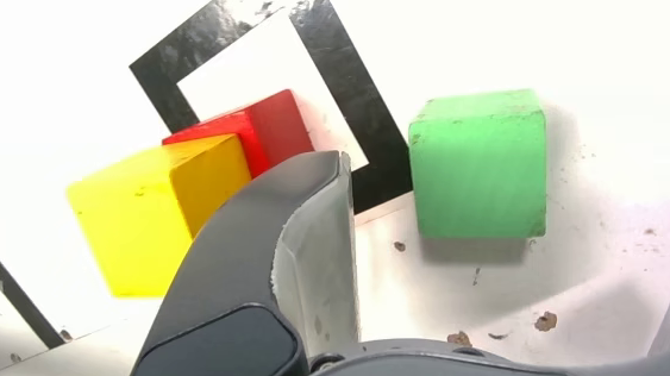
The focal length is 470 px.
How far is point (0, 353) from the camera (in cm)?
33.0
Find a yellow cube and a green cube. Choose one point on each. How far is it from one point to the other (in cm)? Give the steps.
Yellow cube: at (152, 212), depth ≈ 13.1 cm
Green cube: at (480, 163), depth ≈ 13.8 cm
Offset across the image ≈ 9.5 cm
Depth offset = 13.8 − 13.1 = 0.7 cm
Total distance = √(offset across the image² + depth offset²) = √(9.5² + 0.7²) = 9.5 cm
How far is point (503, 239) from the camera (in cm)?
18.9
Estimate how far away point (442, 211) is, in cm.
14.8
